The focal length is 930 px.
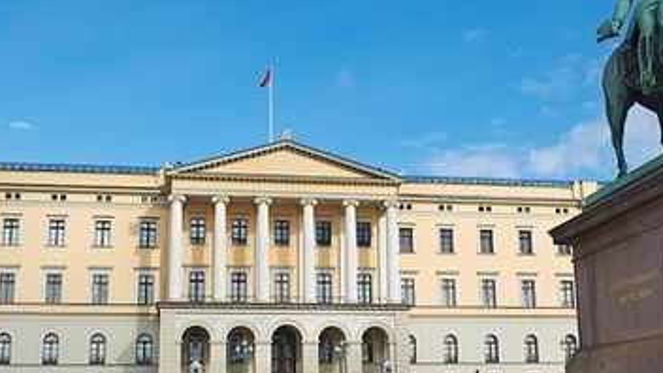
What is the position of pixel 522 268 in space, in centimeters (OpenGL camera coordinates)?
(1361, -584, -6537)

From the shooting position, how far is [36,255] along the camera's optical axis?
6013 centimetres

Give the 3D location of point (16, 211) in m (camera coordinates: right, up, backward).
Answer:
(-20.38, -1.67, -60.43)

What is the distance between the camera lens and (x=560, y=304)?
65326mm

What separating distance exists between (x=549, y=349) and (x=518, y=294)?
14.2ft

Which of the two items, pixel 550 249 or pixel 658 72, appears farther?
pixel 550 249

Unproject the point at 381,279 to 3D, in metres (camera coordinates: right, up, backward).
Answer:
(3.30, -6.15, -60.71)

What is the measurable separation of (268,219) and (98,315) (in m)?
12.5

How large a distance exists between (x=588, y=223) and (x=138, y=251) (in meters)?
53.2

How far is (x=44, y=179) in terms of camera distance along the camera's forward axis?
2408 inches

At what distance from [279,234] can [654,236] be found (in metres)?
53.8

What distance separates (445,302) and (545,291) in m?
7.57

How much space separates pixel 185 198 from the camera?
5943 cm

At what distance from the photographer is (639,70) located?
33.8 feet

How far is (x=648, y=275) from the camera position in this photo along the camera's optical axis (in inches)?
351

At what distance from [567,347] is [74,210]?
115 feet

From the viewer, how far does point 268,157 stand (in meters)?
60.1

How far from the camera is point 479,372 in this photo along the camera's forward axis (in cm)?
6294

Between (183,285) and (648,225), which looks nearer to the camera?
(648,225)

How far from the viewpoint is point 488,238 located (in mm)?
65391

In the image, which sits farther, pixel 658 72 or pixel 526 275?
pixel 526 275
